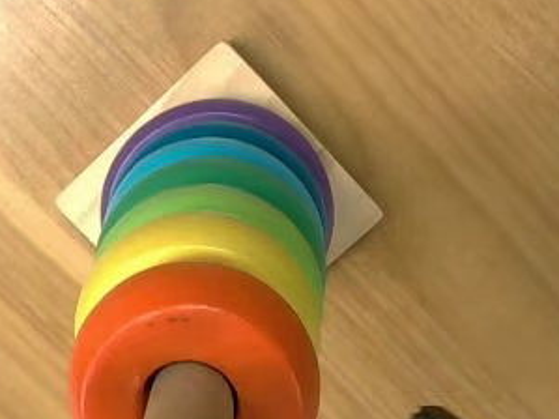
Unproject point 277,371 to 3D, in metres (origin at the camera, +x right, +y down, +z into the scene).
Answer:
(-0.001, 0.029, 0.132)

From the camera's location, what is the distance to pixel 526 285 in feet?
0.956

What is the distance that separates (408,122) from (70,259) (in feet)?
0.453

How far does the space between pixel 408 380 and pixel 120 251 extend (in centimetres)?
17.8

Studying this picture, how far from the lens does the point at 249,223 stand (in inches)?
6.16

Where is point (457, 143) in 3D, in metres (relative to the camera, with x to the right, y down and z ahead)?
(0.064, -0.025, 0.277)

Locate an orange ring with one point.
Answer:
(98,380)

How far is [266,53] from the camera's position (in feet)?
0.868

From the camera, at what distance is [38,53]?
10.18 inches

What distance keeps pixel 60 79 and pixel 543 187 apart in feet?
0.602

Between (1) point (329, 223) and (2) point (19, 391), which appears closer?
(1) point (329, 223)

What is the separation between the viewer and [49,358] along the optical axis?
0.938ft

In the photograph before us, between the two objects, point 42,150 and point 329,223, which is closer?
point 329,223

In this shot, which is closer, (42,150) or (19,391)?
(42,150)

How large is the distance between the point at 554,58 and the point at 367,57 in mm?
66

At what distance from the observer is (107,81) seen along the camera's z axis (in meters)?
0.263

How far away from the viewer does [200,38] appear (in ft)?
0.858

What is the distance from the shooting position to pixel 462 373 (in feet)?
0.979
